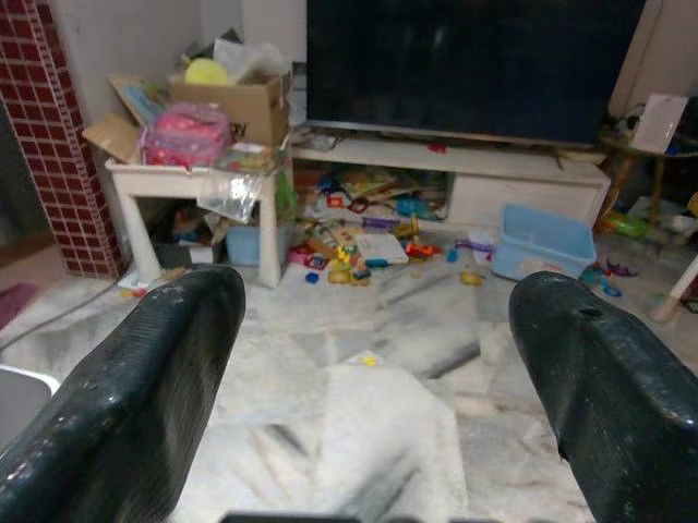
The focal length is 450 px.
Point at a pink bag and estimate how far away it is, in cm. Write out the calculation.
Location: (188, 136)
Edges: (144, 133), (230, 137)
Span in pixels = √((230 - 144)² + (137 - 133)²) = 86 px
Actual span ≈ 23.0 cm
Depth = focal length · actual span / span in pixels = 450 · 23.0 / 86 = 120.3 cm
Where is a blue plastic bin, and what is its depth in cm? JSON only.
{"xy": [243, 236], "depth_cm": 143.5}
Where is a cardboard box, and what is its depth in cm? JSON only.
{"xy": [260, 114], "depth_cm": 130.4}
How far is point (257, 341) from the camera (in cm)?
124.1
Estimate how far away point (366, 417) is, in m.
1.061
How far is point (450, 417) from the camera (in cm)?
107.4
